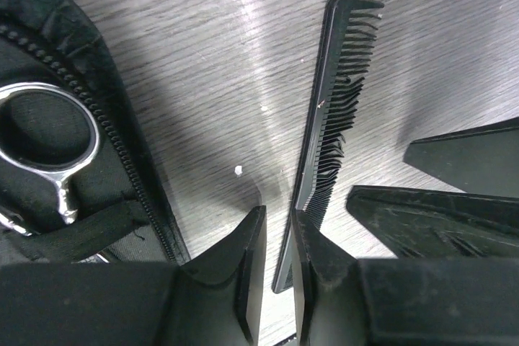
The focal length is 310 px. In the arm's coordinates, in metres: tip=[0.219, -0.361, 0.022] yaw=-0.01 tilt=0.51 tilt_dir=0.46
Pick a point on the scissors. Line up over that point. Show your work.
Scissors: at (56, 173)
Spot straight below the gripper: (270, 204)
Error right in the picture ≈ -0.072 m
Error up in the picture ≈ 0.052 m
Picture right, in the arm's axes = (cos(yaw), sin(yaw)) = (cos(-0.01), sin(-0.01)) = (1.000, -0.010)
Picture up, in the arm's axes = (-sin(yaw), cos(yaw)) = (0.010, 1.000)
Move = error right × picture right + error up × picture up = -0.072 × (1.000, -0.010) + 0.052 × (0.010, 1.000) = (-0.071, 0.053) m
New position = tip + move = (0.219, -0.361) + (-0.071, 0.053) = (0.148, -0.308) m
Length of the move = √((-0.071)² + 0.053²) = 0.089 m
Lined up before moving (within 0.02 m)? 0.089 ≥ 0.02, so no
